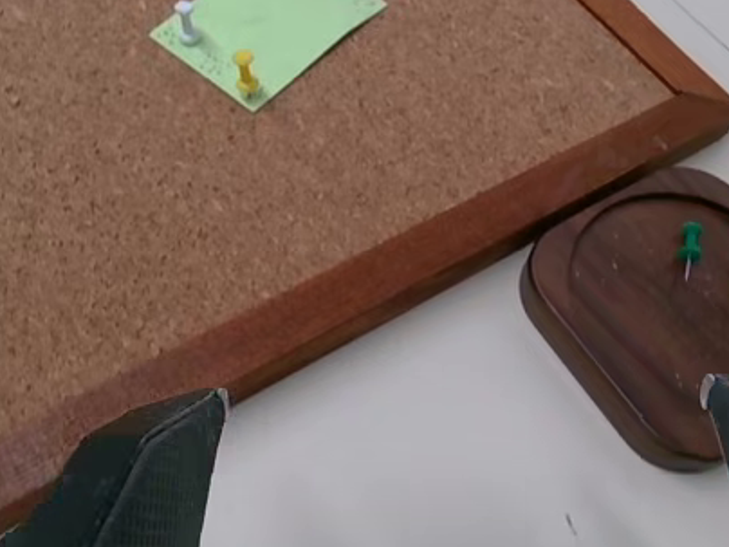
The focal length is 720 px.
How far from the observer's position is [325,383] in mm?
202

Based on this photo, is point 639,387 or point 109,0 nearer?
point 639,387

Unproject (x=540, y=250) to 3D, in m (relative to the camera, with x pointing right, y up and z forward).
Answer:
(0.056, 0.007, 0.223)

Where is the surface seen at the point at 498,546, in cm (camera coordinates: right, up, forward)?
(3.6, -7.3, 18.4)

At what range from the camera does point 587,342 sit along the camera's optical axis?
20.7cm

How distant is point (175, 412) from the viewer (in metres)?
0.089

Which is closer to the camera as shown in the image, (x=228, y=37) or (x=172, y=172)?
(x=172, y=172)

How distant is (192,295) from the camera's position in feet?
0.686

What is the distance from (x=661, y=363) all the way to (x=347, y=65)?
0.148 metres

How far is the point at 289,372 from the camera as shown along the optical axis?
20.1 centimetres

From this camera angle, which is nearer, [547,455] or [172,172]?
[547,455]

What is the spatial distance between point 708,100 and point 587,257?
9.2 centimetres

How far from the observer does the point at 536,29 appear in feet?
0.910

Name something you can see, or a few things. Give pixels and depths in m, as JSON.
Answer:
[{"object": "corkboard", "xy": [49, 221], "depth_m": 0.217}, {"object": "tray", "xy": [627, 401], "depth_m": 0.198}, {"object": "green note", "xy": [267, 17], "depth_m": 0.268}]

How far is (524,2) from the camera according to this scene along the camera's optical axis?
0.285 meters

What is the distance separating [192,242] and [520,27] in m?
0.152

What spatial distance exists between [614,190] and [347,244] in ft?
0.312

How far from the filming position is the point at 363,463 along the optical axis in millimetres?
191
